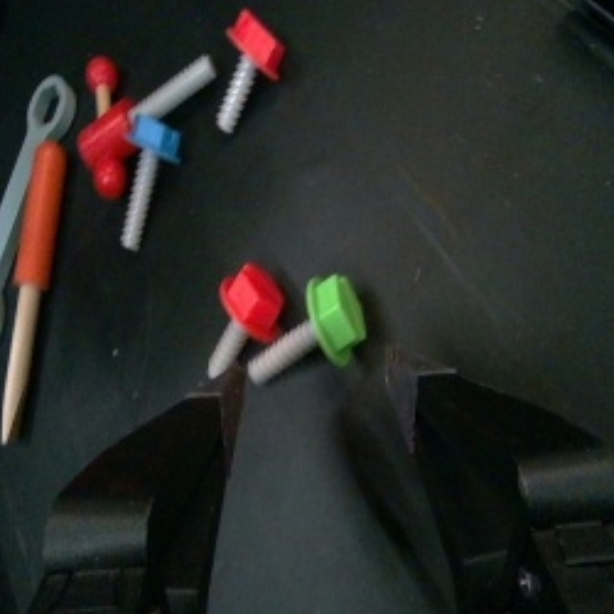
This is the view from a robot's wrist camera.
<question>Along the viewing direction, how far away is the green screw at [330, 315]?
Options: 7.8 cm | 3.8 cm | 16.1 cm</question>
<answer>16.1 cm</answer>
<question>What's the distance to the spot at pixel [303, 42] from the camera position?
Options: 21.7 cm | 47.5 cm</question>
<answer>21.7 cm</answer>
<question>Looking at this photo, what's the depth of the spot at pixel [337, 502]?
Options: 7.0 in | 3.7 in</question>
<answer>7.0 in</answer>
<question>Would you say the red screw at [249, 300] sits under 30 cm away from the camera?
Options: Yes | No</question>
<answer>Yes</answer>
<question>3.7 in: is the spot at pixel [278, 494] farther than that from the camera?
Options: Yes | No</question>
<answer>Yes</answer>
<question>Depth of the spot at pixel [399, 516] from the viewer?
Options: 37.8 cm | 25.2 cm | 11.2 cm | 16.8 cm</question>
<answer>16.8 cm</answer>
